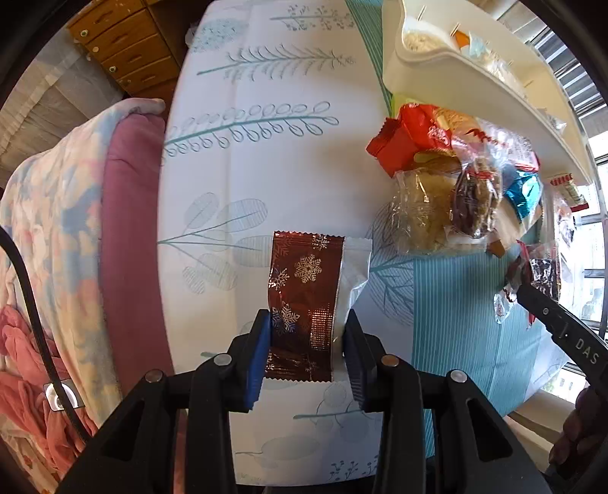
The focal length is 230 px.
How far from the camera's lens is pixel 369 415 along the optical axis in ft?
0.553

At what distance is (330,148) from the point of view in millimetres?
172

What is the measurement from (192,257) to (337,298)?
4.69 inches

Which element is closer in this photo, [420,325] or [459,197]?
[459,197]

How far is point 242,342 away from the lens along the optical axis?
0.281ft

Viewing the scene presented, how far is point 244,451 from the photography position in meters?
0.164

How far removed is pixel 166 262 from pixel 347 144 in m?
0.175

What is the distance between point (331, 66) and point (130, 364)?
1.837ft

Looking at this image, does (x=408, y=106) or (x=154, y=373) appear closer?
(x=154, y=373)

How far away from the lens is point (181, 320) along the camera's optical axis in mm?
166

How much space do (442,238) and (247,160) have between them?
0.156 metres

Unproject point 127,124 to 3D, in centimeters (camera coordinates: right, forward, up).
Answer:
(-35.1, 31.3, 26.7)

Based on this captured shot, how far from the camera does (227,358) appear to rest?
0.073m

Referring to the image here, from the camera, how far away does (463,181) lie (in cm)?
11.4

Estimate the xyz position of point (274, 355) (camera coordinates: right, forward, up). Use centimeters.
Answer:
(-1.4, 11.2, -5.0)

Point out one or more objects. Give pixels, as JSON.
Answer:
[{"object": "folded blanket", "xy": [57, 213]}]

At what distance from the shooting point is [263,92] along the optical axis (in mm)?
171

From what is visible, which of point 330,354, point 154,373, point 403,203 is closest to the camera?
point 154,373
